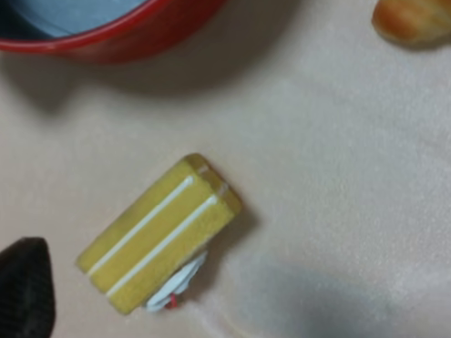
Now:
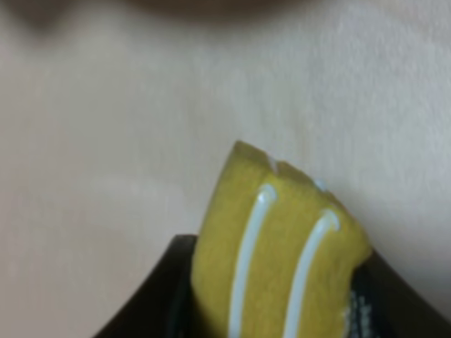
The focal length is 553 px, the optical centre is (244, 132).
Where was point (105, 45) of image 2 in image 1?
[96, 118]
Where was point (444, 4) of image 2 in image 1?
[353, 72]
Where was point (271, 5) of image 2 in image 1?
[217, 81]
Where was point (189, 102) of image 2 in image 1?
[160, 159]
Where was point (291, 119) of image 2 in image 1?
[238, 169]
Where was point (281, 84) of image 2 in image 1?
[229, 141]
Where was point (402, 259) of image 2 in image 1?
[335, 280]
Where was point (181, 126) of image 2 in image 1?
[155, 177]
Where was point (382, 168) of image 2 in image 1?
[313, 205]
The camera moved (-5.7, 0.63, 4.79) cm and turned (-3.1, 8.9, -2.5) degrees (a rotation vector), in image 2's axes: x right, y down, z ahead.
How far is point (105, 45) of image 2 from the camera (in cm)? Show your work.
In image 1: (96, 118)
Lens distortion: small
With the camera's turn undone = (96, 118) rotated by (3.1, -8.9, 2.5) degrees = (0, 78)
Disparity in x = 0 − 105 = -105 px
Pixels from centre = 0 − 244 = -244 px
Depth = (focal length × move right − pixels from centre × move ahead) ÷ disparity = (553 × (-5.7) − (-244) × 4.79) ÷ (-105) = (-3152.1 − (-1168.76)) ÷ (-105) = -1983.34 ÷ (-105) = 18.9 cm
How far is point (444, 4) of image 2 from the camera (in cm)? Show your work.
In image 1: (353, 72)
Lens distortion: small
With the camera's turn undone = (353, 72) rotated by (3.1, -8.9, 2.5) degrees = (269, 46)
Disparity in x = 269 − 444 = -175 px
Pixels from centre = 269 − 244 = 25 px
Depth = (focal length × move right − pixels from centre × move ahead) ÷ disparity = (553 × (-5.7) − 25 × 4.79) ÷ (-175) = (-3152.1 − 119.75) ÷ (-175) = -3271.85 ÷ (-175) = 18.7 cm
